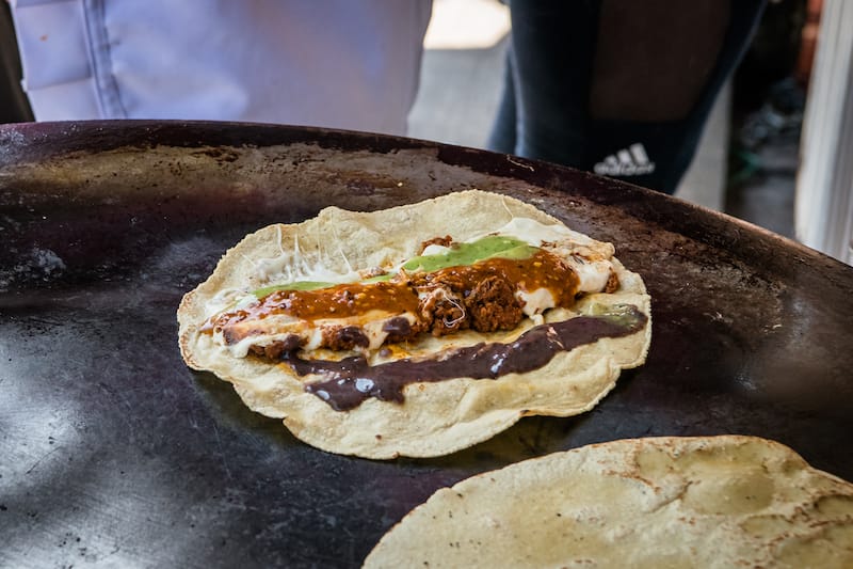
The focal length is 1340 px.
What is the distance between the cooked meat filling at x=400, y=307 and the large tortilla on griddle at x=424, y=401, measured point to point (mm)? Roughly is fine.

~57 millimeters

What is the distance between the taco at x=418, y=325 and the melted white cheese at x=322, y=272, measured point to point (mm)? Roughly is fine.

~64 millimeters

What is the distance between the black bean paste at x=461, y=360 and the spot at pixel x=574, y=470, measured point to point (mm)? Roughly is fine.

~84 millimeters

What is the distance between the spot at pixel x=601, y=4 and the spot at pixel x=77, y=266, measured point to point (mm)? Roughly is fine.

~376 millimeters

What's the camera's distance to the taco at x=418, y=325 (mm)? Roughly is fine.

~606 millimeters

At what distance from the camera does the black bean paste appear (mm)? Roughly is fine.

~591 millimeters

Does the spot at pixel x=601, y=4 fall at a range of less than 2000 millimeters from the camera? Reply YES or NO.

YES

